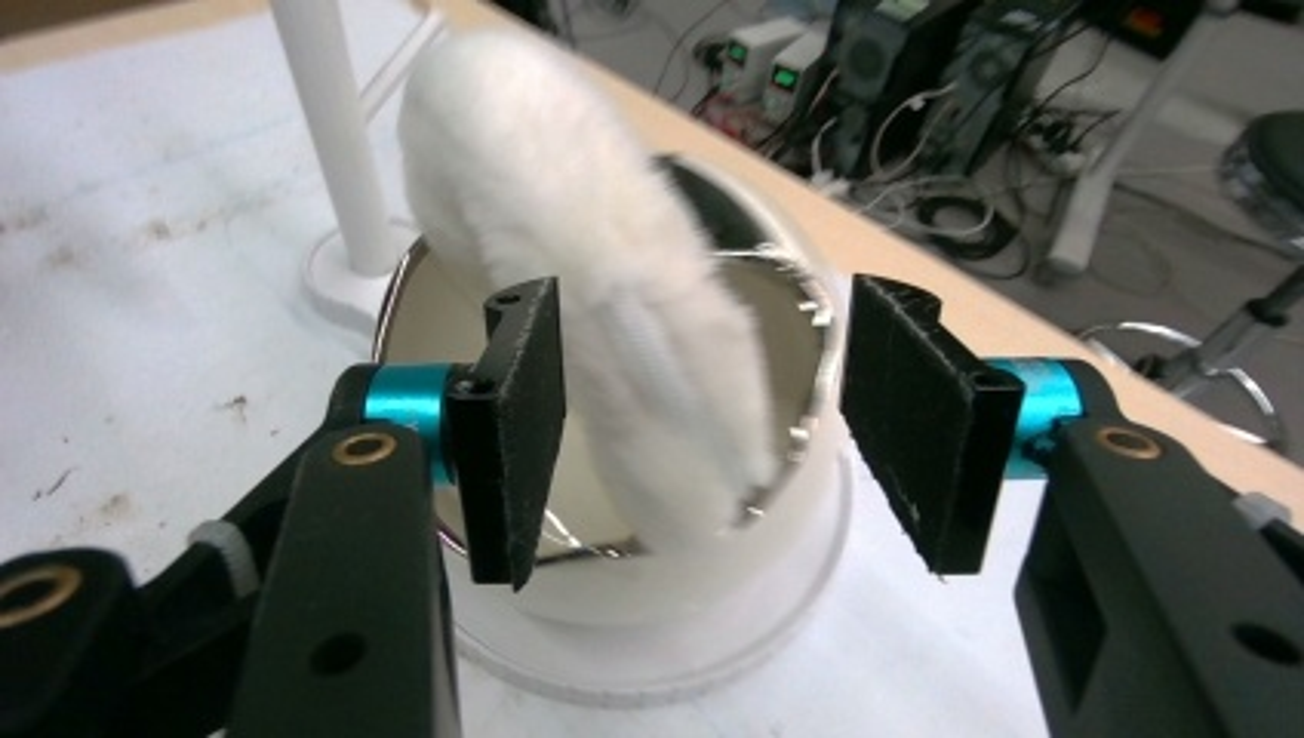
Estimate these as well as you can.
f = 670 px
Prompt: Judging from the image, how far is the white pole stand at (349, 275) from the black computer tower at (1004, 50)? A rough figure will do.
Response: 1484 millimeters

